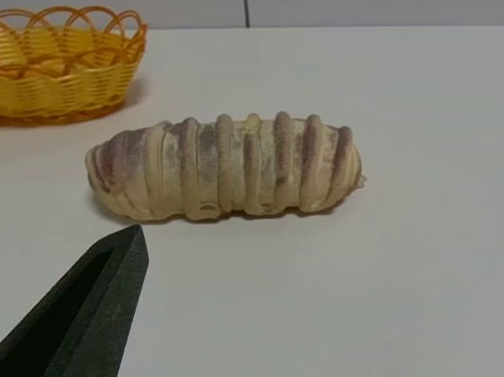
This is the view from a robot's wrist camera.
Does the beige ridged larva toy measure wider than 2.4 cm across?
Yes
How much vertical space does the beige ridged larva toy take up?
4.3 cm
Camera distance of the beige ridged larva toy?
32.5 cm
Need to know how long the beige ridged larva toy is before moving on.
15.1 cm
